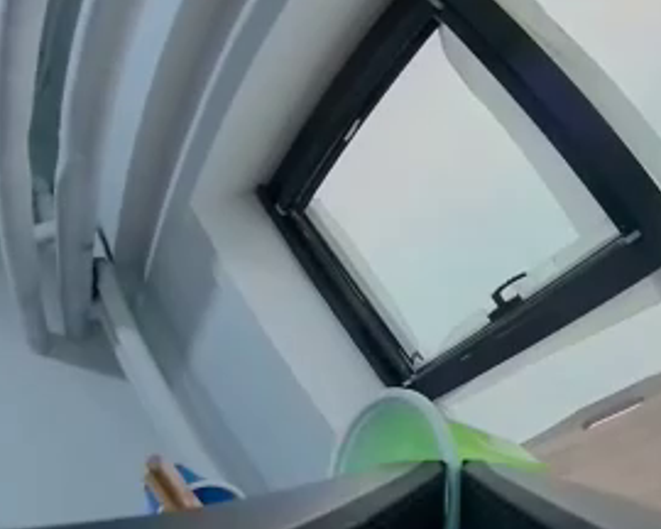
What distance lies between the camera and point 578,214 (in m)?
0.733

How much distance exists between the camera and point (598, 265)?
67.1 centimetres

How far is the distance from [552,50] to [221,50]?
858 mm

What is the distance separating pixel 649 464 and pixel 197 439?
4.866ft

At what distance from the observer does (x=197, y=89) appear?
3.648 feet

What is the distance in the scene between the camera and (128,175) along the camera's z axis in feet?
4.232

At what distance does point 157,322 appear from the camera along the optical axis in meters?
1.710

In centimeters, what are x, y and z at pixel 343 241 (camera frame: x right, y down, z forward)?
(4.4, -8.0, 129.5)

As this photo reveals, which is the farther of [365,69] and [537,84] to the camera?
[365,69]

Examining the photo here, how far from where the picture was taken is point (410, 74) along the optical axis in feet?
3.094

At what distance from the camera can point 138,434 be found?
5.505 ft

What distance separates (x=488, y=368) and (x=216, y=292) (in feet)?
2.906

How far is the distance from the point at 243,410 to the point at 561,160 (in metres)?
1.351

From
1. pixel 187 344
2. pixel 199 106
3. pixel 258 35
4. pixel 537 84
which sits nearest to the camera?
pixel 537 84

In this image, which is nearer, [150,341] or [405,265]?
[405,265]

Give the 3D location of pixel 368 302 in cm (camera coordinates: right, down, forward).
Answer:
(12.4, 12.8, 124.8)

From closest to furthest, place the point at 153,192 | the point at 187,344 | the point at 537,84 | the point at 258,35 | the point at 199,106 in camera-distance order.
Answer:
the point at 537,84
the point at 258,35
the point at 199,106
the point at 153,192
the point at 187,344

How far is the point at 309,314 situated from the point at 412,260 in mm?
372

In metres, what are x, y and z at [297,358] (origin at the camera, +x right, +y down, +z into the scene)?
(-0.103, 0.272, 1.091)

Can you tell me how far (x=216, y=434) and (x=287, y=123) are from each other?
126.2 cm

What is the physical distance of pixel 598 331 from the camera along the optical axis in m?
0.727

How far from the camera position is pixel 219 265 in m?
1.188

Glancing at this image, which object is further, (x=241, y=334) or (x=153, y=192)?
(x=153, y=192)
